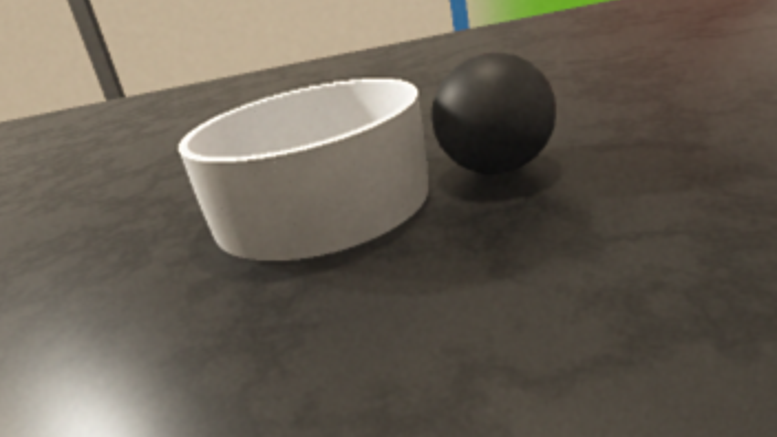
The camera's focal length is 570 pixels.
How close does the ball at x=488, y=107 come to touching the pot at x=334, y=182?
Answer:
0.6 cm.
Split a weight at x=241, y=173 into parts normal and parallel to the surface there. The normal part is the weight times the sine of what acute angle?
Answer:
0°.
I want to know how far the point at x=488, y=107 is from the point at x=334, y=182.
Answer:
8.8 cm.
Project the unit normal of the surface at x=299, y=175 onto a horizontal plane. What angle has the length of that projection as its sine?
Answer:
89°.
